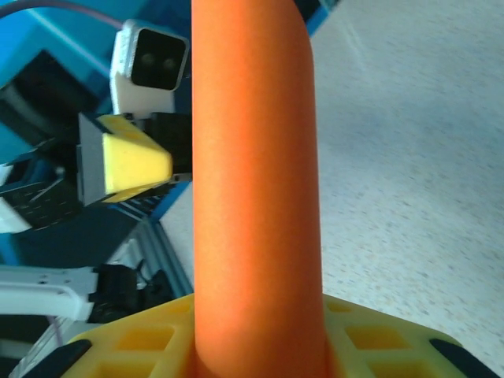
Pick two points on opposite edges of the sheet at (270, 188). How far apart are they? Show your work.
True size: about 2.5 cm
Edges: (194, 190), (318, 187)
Size in pixels = sqrt((318 - 194)^2 + (190 - 187)^2) = 124 px
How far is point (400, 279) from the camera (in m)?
0.34
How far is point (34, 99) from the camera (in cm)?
24.8
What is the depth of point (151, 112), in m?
0.24
